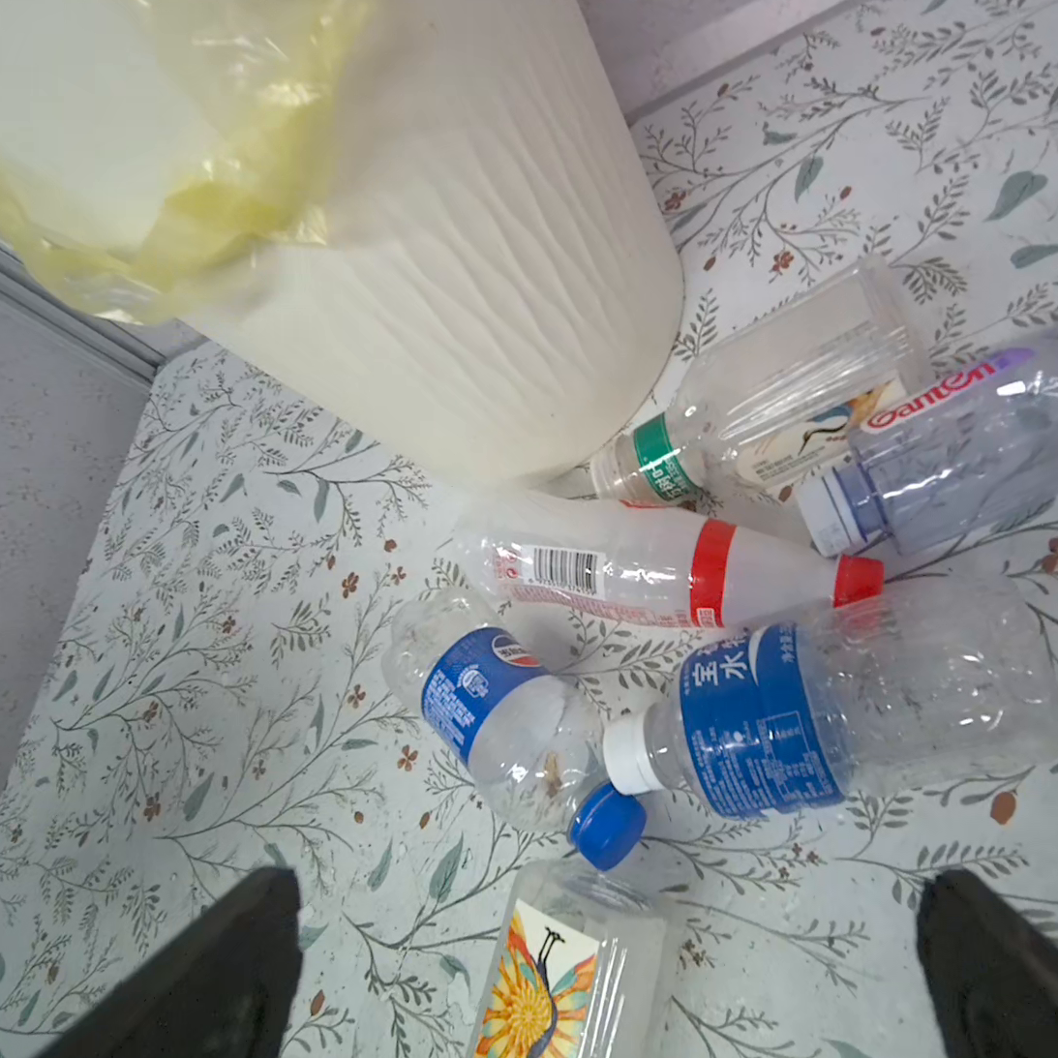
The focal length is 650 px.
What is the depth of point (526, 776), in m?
0.278
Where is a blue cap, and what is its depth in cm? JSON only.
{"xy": [612, 821], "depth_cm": 26.4}
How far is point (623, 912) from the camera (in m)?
0.230
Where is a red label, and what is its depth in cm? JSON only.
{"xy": [714, 538], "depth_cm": 28.1}
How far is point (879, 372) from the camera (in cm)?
26.5
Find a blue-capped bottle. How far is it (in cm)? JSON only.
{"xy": [515, 715], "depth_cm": 28.5}
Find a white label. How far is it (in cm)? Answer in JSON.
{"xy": [554, 566], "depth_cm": 30.4}
